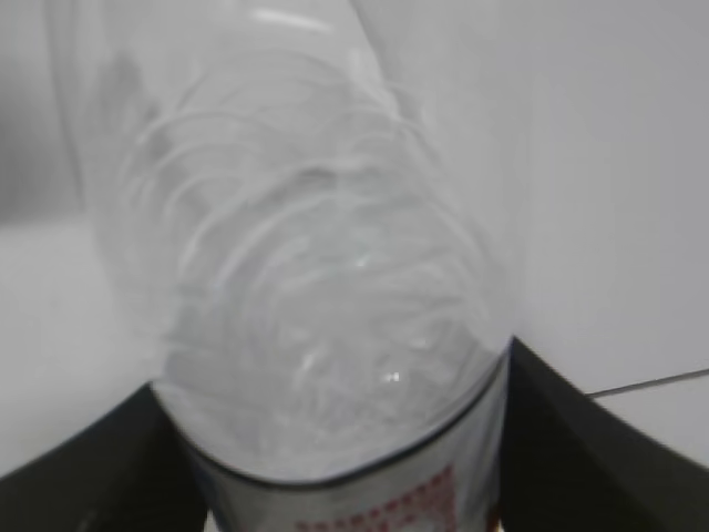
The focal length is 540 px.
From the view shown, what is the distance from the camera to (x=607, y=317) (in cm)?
32.4

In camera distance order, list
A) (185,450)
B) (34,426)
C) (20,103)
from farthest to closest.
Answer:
1. (20,103)
2. (34,426)
3. (185,450)

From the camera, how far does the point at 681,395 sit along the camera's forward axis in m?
0.30

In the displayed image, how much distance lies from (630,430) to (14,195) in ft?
0.70

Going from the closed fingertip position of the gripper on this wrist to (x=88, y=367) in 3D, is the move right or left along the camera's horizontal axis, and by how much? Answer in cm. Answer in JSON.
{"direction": "left", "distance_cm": 9.5}

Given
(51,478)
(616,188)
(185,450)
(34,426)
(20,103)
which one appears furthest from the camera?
(616,188)

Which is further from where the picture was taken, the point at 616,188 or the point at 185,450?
the point at 616,188

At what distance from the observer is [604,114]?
1.010 ft

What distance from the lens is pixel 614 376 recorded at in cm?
32.7

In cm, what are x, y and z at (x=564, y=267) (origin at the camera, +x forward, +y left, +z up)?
(33.8, -12.8, -1.4)

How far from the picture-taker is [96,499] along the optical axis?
6.2 centimetres

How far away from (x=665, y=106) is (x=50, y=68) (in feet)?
0.98

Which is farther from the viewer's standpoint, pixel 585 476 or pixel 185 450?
pixel 185 450

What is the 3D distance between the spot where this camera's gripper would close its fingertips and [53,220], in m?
0.15

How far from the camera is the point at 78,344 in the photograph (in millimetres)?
196

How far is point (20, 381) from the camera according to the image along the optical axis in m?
0.18

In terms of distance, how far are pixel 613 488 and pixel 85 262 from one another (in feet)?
0.65

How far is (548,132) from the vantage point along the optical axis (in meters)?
0.33

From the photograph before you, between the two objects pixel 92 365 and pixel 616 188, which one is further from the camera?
pixel 616 188

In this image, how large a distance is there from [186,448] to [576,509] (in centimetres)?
6.0

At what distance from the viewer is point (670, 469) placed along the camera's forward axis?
2.69 inches

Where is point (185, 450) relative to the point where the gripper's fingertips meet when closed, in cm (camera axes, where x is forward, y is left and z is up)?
(-3.0, 2.7, -0.9)

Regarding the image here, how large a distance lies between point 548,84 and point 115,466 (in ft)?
1.04

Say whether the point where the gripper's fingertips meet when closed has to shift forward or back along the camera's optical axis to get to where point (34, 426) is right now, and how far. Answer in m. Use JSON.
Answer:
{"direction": "forward", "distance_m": 0.057}

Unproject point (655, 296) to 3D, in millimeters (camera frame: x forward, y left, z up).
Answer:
(305, -166, -28)

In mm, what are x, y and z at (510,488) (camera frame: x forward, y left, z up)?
(100, -28, -44)

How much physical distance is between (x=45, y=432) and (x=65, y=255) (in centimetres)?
6.4
